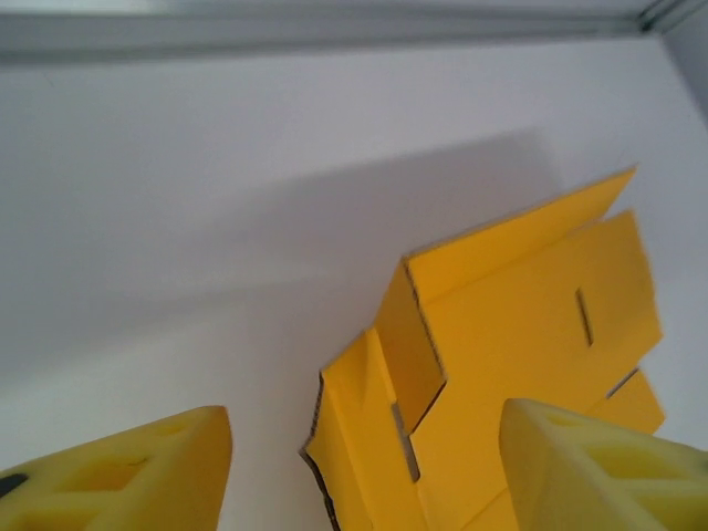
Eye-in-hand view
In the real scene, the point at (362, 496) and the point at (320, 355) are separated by 6 cm, point to point.
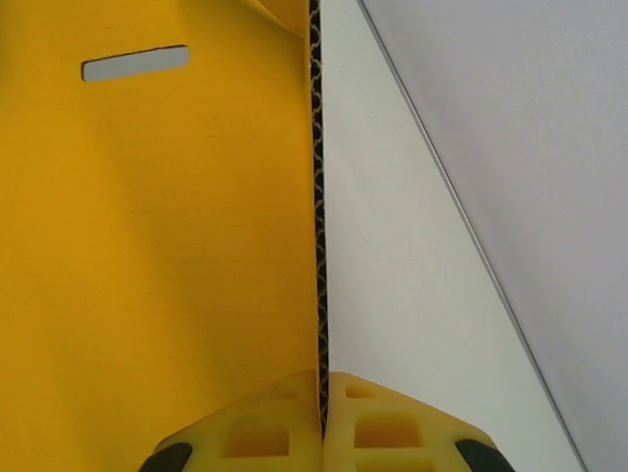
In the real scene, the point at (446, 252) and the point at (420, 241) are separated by 4 cm, point to point.
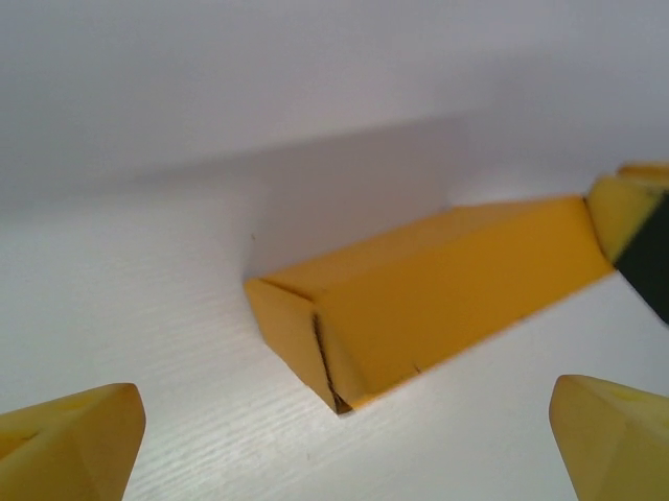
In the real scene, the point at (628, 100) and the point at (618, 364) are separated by 24 cm, point to point.
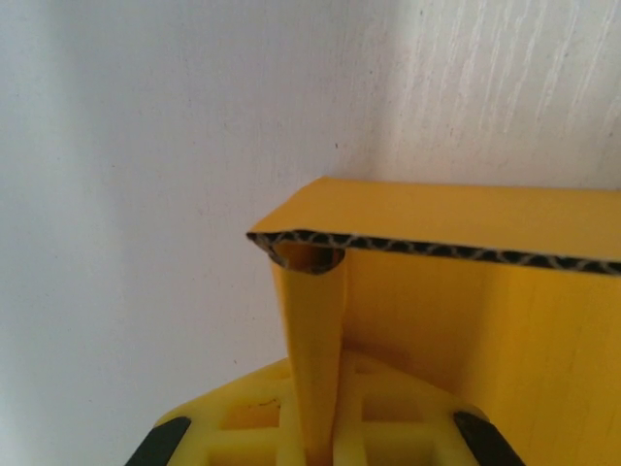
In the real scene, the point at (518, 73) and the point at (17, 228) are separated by 16 cm, point to point.
